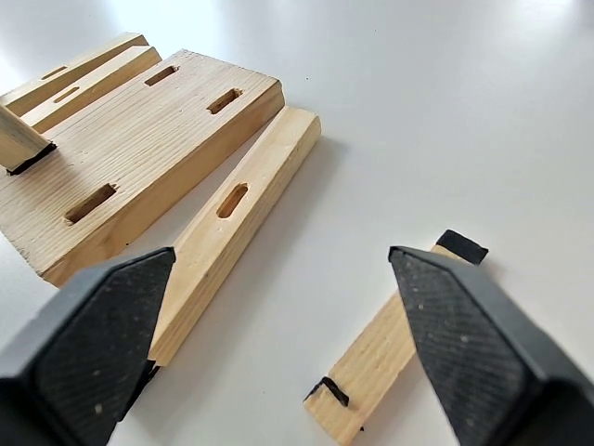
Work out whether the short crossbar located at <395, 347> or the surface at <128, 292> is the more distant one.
the short crossbar located at <395, 347>
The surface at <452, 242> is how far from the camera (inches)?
6.2 in
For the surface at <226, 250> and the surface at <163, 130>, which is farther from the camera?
the surface at <163, 130>
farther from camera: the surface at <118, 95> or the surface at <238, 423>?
the surface at <118, 95>
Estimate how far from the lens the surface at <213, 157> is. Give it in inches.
8.7 in
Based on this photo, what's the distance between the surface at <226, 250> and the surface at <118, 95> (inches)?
8.0 in
